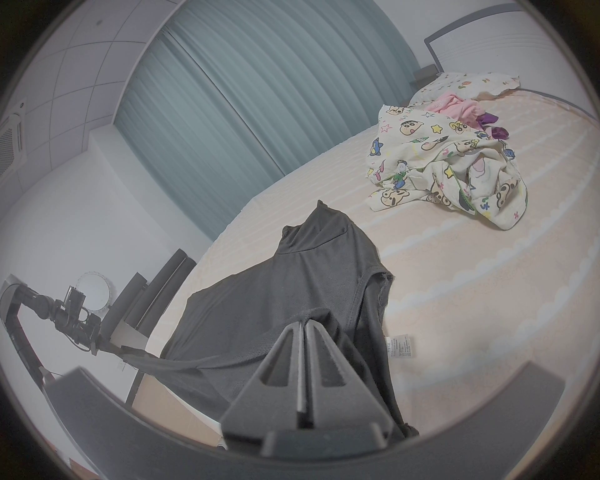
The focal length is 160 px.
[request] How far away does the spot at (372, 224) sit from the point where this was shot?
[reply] 0.9 ft
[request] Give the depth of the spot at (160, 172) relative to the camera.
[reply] 5.8 ft
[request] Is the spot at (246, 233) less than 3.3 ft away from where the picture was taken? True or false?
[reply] true
